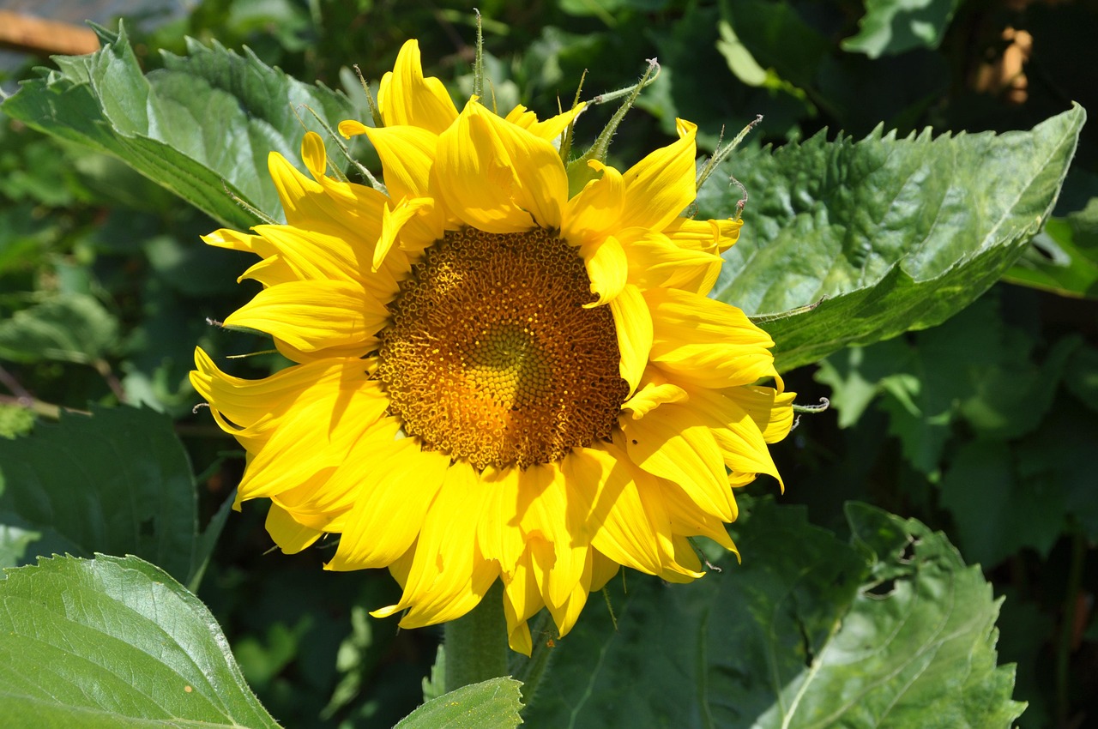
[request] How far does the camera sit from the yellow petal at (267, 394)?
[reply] ~53.6 cm.
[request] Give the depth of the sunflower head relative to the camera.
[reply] ~56.1 cm.
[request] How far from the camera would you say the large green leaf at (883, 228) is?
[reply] ~58.9 cm.
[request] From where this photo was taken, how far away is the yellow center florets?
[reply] ~56.1 cm.
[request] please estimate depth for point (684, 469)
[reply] ~51.1 cm.
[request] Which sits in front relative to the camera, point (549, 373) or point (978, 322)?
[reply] Point (549, 373).
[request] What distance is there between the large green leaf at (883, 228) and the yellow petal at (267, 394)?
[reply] ~23.7 cm.
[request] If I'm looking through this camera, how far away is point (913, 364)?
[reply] ~70.8 cm.
